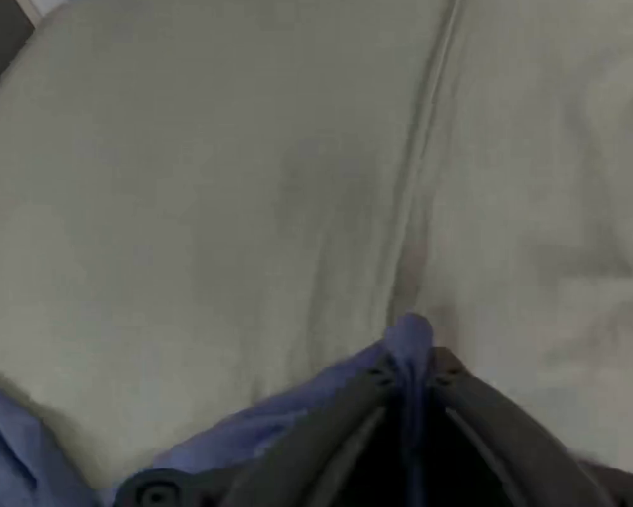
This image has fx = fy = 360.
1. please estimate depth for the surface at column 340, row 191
7.2in
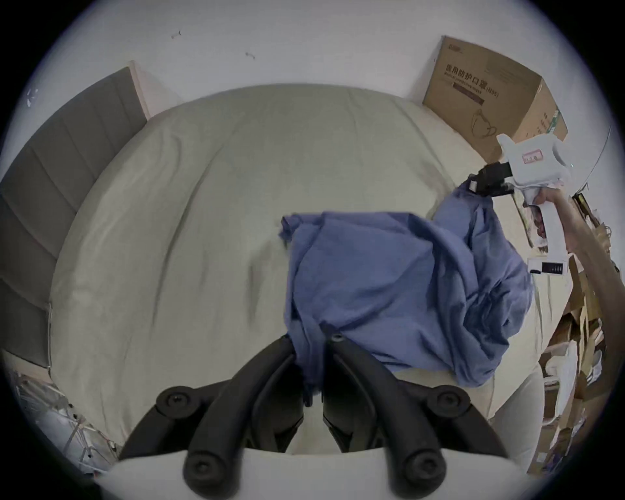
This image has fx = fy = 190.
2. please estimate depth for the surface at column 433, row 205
10.6in
